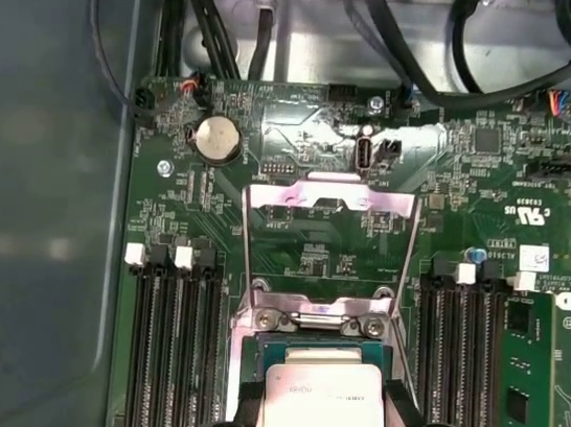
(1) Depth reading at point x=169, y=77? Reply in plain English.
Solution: It's 199 mm away.
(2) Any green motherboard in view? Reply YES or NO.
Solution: YES
